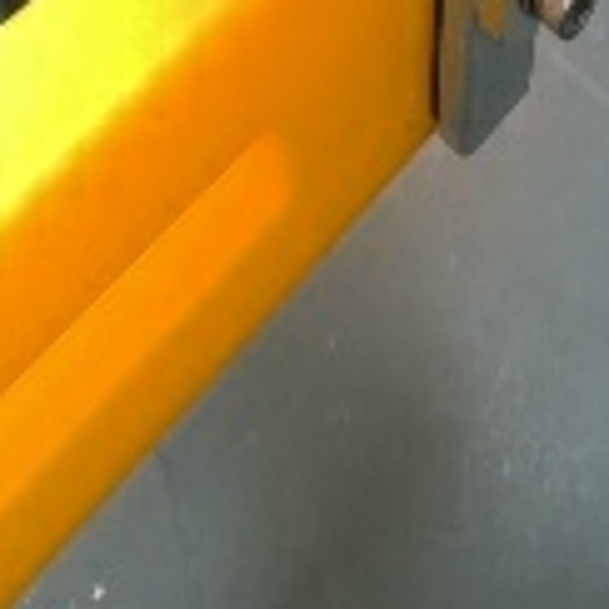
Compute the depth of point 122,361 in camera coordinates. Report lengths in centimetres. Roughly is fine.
Approx. 13 centimetres.
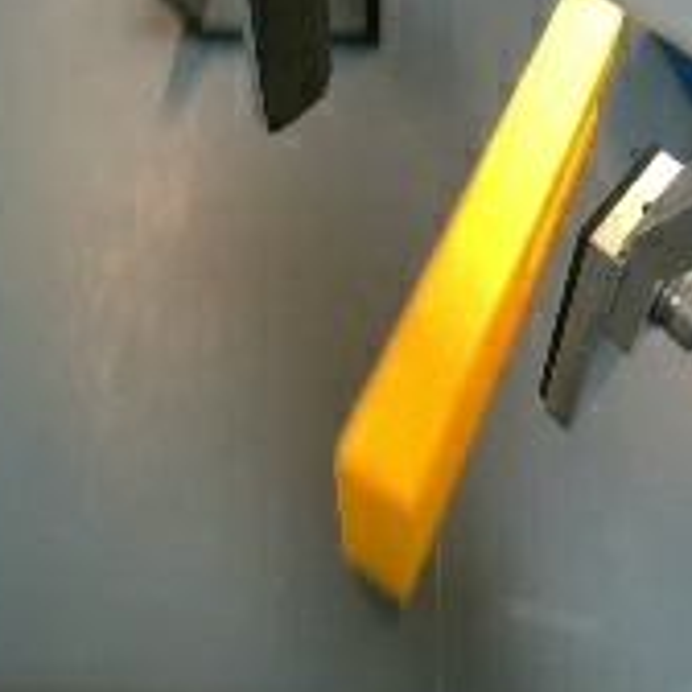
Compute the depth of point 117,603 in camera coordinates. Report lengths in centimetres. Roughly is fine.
Approx. 19 centimetres.
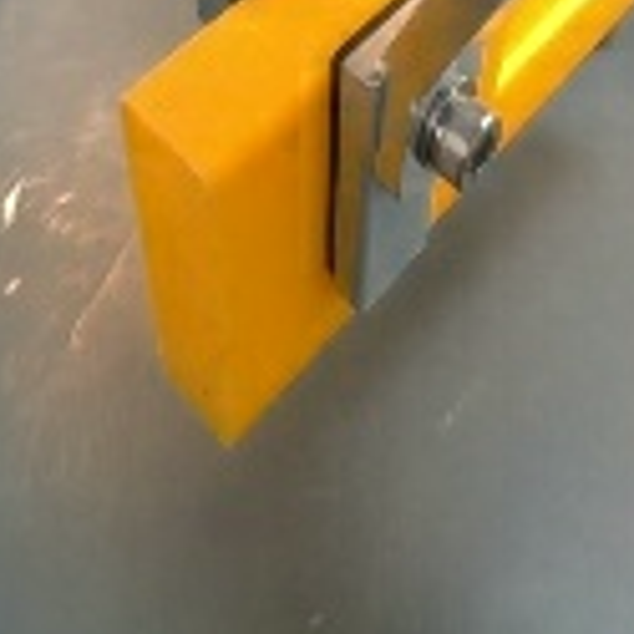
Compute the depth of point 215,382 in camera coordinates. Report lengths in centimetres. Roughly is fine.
Approx. 14 centimetres.
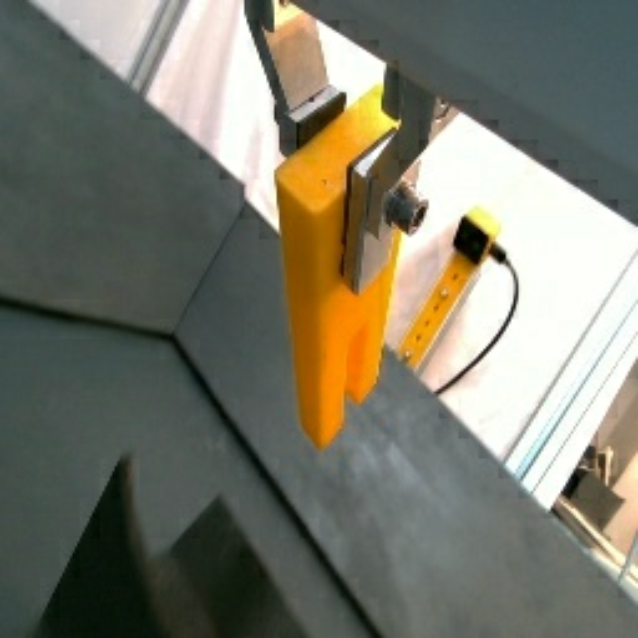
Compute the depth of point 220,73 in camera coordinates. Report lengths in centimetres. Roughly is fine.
Approx. 81 centimetres.
